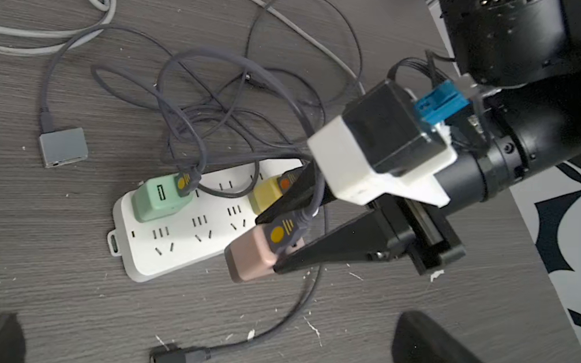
- pixel (248, 192) distance from lens (centimetres): 41.3
- pixel (8, 60) depth estimate (centimetres): 31.9
- closer to viewer pixel (127, 178) vs pixel (559, 15): pixel (559, 15)
- spatial distance pixel (108, 101) to pixel (8, 60) (centimetres): 10.5
